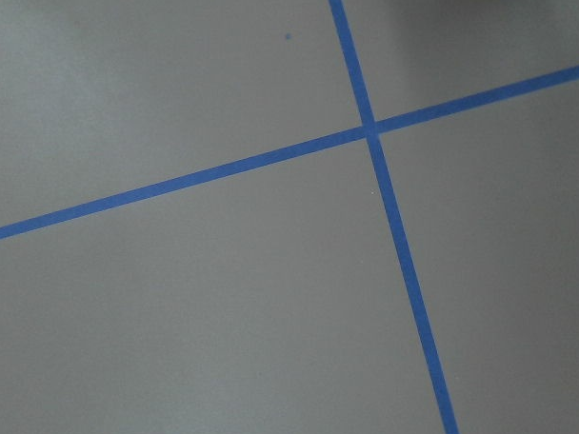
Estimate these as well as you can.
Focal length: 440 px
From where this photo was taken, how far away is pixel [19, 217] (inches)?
15.2 inches

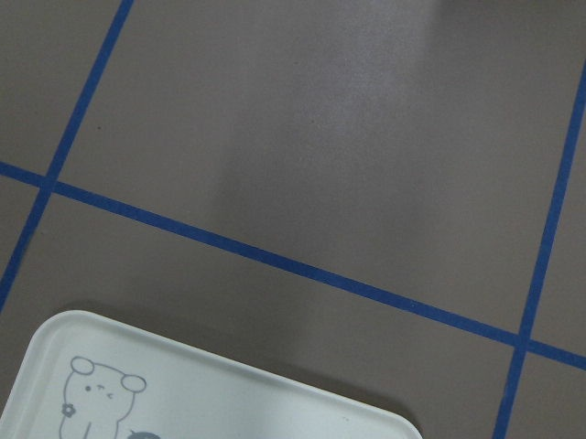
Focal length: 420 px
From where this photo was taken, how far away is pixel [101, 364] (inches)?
12.7 inches

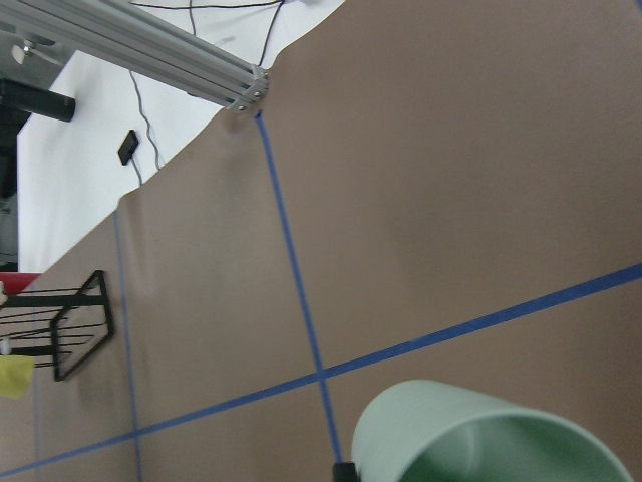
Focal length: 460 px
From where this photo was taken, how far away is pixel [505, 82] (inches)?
16.5 inches

